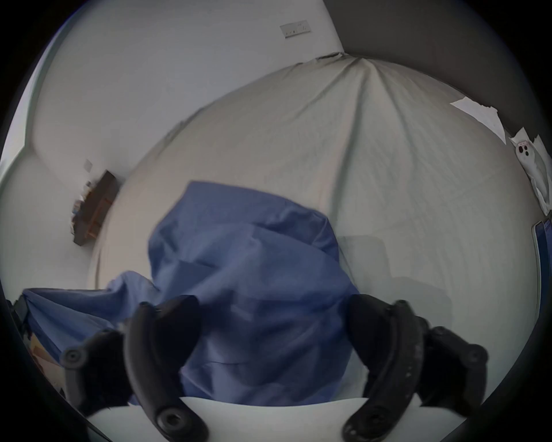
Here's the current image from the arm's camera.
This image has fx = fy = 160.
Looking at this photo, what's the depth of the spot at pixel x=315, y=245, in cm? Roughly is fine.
That's 18 centimeters.
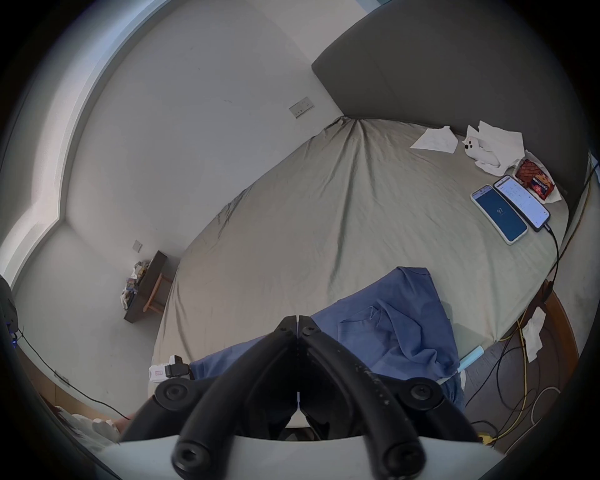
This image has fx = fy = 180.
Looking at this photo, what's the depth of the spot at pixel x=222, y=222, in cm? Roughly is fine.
That's 126 centimeters.
